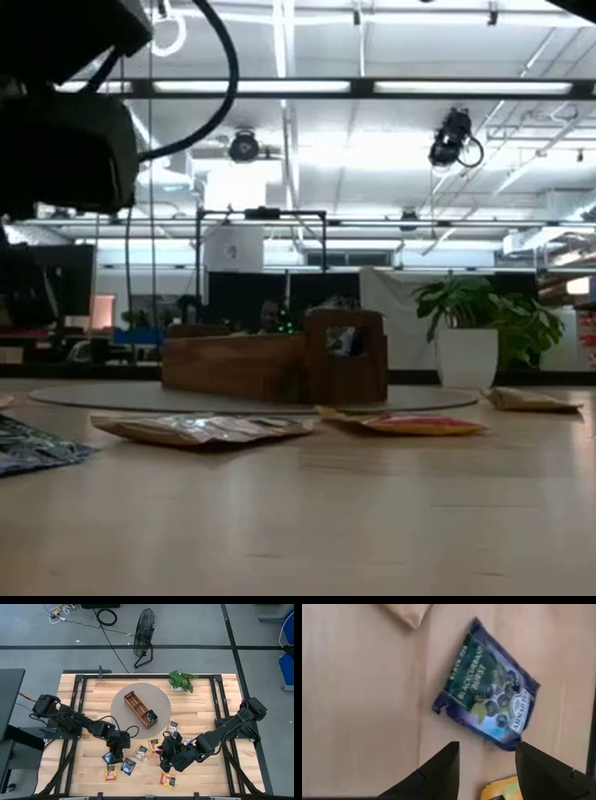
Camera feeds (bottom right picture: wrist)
**Looking at the wrist feed, should the fingers be moved up or down to point at the dark blue sachet near (x=485, y=697)?**
Up, as the camera sees it.

**The dark blue sachet near (x=485, y=697) — how far ahead of the fingertips along the approach axis? Measure in mm.**
Approximately 41 millimeters.

